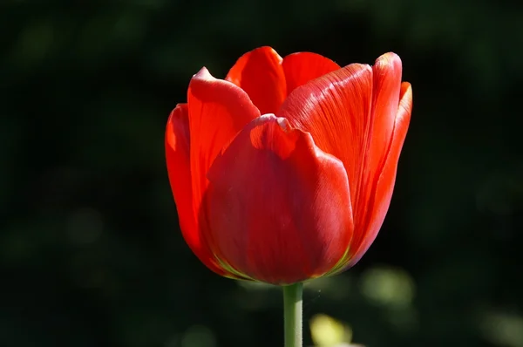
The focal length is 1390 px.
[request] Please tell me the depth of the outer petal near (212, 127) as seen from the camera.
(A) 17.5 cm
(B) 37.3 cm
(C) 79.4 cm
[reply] B
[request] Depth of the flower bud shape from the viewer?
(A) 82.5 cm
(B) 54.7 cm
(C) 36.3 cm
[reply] C
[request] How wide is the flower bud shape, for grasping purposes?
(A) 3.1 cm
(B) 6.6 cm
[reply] B
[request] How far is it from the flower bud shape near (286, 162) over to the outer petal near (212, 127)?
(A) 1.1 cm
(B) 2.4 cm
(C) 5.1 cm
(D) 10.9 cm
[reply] B
